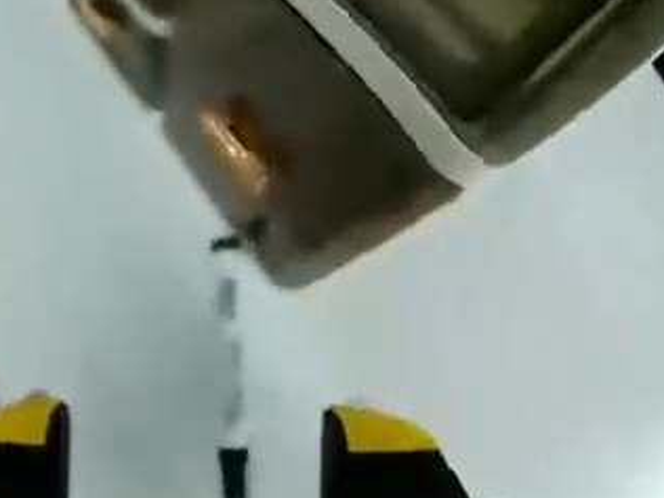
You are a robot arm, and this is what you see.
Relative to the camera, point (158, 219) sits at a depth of 0.20 m.
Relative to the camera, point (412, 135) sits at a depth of 0.10 m.
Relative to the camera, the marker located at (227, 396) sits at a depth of 0.19 m.
